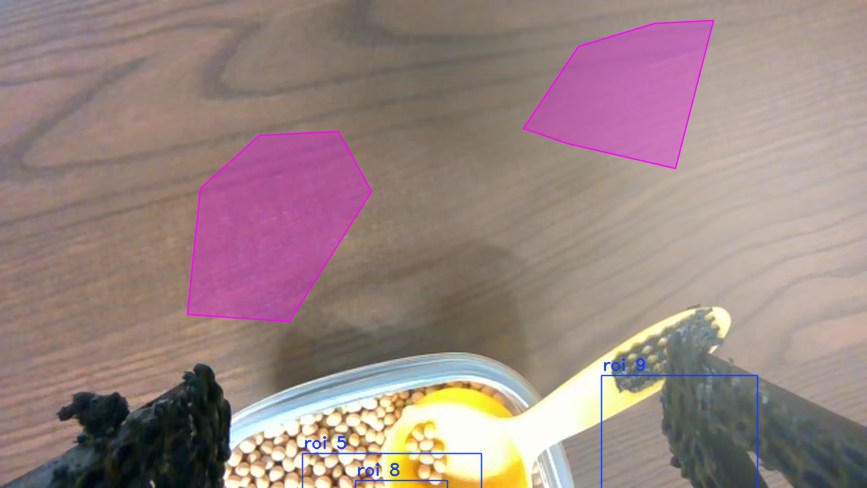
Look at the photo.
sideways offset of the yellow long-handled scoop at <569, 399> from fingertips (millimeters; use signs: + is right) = +54
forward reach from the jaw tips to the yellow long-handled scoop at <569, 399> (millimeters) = 58
